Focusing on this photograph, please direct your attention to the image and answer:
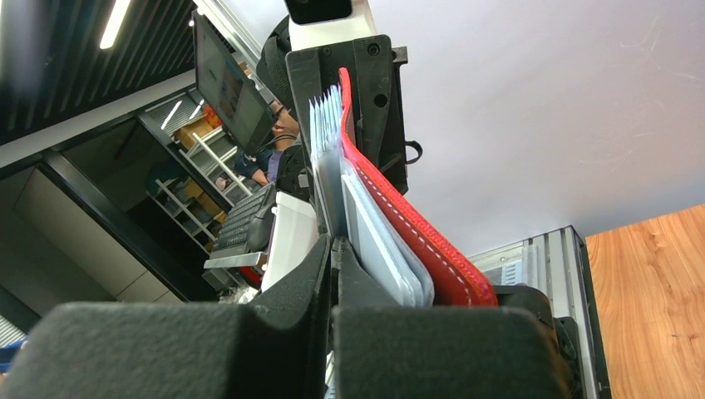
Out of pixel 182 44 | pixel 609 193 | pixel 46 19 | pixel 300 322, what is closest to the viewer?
pixel 300 322

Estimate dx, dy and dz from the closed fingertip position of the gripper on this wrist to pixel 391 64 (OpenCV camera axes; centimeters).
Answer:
(3.1, -9.8, 6.2)

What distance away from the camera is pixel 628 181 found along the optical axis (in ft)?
1.856

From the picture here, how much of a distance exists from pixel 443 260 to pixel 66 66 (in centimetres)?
392.0

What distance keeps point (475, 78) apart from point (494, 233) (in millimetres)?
316

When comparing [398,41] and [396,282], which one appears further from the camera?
[398,41]

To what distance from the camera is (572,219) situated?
639 millimetres

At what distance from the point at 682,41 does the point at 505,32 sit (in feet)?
0.695

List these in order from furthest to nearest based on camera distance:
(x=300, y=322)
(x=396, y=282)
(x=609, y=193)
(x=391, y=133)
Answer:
(x=609, y=193) > (x=391, y=133) > (x=396, y=282) > (x=300, y=322)

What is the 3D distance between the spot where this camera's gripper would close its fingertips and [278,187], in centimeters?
23.5

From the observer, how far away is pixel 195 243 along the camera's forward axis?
167.99 inches

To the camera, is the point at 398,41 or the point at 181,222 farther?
the point at 181,222

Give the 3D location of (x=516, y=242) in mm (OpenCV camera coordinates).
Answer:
(333, 89, 709)

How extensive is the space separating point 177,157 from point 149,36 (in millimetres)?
1289

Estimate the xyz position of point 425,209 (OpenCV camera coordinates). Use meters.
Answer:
(0.160, 0.026, 0.755)

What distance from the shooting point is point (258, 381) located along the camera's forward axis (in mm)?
45

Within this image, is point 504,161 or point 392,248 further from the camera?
point 504,161

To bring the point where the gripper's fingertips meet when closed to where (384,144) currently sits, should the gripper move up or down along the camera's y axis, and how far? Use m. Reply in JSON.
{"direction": "up", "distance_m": 0.054}

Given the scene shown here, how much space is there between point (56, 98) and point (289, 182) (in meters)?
3.910

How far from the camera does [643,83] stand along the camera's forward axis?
0.493 metres

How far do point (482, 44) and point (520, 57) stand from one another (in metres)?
0.059

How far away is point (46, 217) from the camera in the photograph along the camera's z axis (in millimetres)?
3514

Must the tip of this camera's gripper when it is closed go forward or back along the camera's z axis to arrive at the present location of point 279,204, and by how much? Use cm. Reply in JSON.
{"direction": "forward", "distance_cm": 23.4}

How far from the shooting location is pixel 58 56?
111.10 inches

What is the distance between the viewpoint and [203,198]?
4328 millimetres

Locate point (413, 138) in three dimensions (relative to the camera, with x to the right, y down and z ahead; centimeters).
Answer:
(12.2, -11.1, 67.6)

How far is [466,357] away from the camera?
3.1 centimetres
